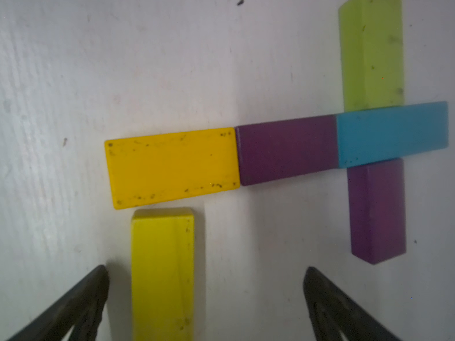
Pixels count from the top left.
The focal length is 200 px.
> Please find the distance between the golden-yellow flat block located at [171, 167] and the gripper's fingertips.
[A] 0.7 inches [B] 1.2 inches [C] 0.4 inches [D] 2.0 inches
D
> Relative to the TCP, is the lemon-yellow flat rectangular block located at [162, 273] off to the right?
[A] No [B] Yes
A
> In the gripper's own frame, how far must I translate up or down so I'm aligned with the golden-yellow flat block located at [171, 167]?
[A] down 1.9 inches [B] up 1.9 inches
B
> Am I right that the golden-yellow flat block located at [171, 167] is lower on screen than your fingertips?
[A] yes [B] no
B
